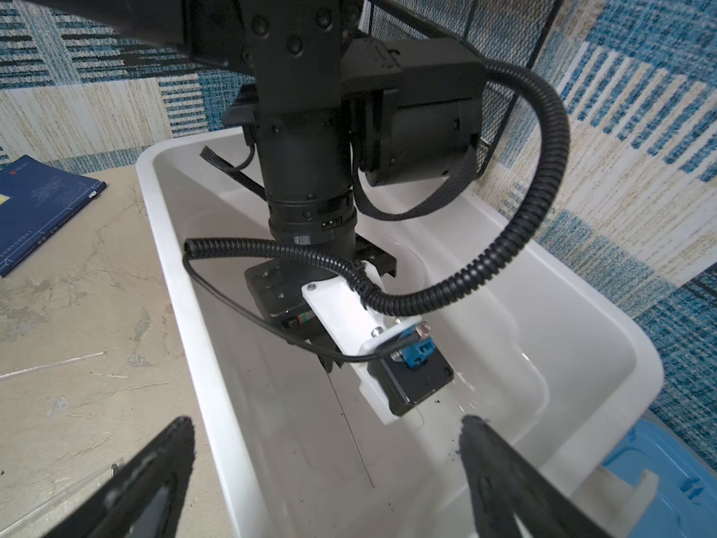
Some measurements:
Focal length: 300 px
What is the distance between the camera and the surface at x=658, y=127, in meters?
The surface at x=658, y=127 sits about 0.320 m away.
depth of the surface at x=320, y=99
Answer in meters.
That's 0.134 m.
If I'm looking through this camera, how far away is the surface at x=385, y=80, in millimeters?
149 mm from the camera.
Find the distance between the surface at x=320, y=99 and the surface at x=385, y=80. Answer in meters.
About 0.037 m, straight-line.
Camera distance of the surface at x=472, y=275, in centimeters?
Depth: 12.8 cm.
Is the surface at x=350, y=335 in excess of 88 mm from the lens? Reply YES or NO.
YES
